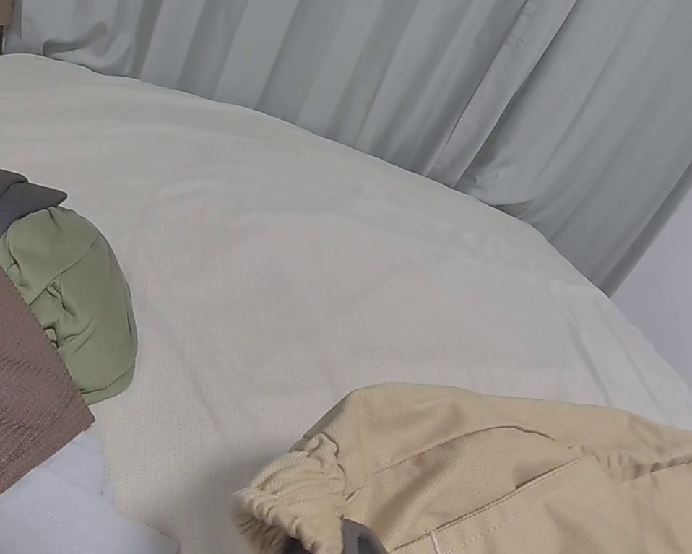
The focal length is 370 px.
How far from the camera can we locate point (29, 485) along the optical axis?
0.101 m

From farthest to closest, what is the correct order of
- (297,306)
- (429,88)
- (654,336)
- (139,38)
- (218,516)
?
(654,336) > (429,88) > (139,38) > (297,306) > (218,516)

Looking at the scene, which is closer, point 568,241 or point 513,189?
point 513,189

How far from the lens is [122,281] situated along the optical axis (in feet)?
0.748

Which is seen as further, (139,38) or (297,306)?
(139,38)

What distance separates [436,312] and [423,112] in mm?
1012

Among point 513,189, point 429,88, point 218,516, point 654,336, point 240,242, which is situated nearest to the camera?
point 218,516

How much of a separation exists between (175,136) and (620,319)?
1.187m

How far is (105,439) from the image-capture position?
0.154 m

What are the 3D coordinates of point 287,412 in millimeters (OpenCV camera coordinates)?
(-36, 84, 220)

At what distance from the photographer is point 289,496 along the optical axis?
76mm

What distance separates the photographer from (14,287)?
0.156 metres

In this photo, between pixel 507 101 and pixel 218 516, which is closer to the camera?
pixel 218 516

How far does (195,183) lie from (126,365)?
304 mm

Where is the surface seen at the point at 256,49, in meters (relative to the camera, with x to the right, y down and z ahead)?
(-0.241, -0.645, 0.966)

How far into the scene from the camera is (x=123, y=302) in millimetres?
212

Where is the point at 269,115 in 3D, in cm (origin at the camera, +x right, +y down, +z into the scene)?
(-22.3, -48.5, 107.8)

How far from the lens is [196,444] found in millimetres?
177

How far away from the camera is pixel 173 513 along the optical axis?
141 mm

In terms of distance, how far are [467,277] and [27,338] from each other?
0.550 m

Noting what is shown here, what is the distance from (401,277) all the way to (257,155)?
0.361 m

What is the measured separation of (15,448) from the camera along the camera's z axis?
0.340 ft

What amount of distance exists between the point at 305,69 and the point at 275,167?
0.584m
